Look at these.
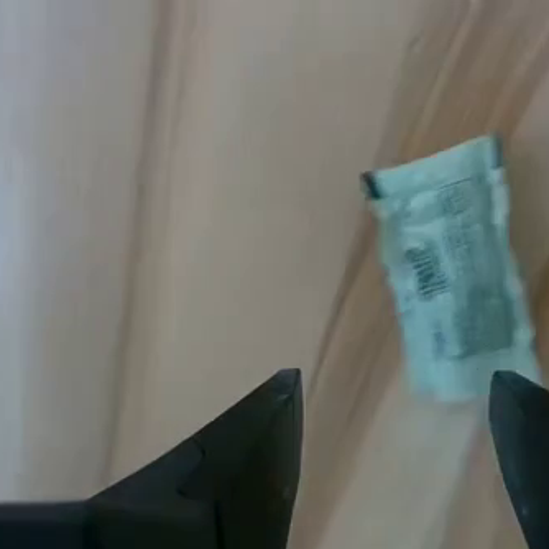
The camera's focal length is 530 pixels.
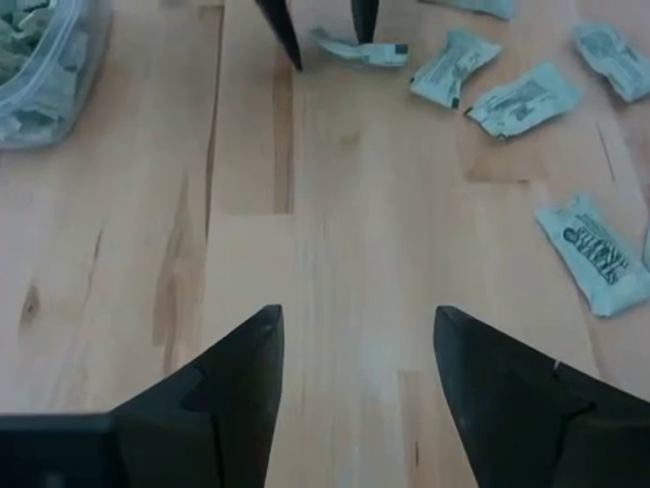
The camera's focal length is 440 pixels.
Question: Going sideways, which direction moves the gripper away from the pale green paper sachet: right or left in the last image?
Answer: Left.

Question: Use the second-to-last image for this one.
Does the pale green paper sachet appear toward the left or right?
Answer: Right.

